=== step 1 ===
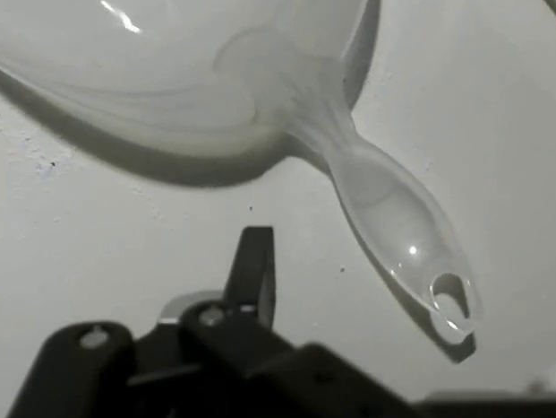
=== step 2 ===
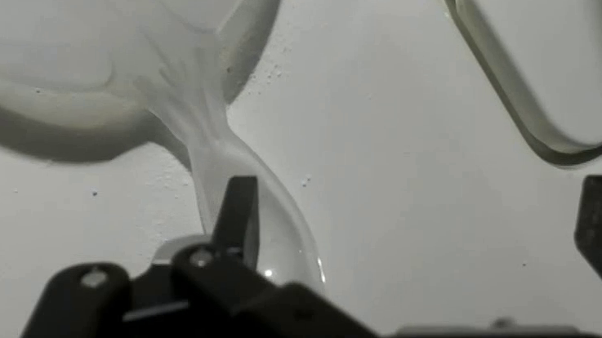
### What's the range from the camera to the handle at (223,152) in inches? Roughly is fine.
9in

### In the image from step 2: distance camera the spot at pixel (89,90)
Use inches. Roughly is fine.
8in

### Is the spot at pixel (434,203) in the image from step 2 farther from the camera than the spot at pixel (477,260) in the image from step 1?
no

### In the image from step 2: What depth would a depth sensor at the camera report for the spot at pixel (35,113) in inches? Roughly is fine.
9in

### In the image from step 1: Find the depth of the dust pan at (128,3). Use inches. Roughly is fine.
9in

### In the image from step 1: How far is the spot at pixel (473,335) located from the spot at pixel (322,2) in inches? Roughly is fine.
7in

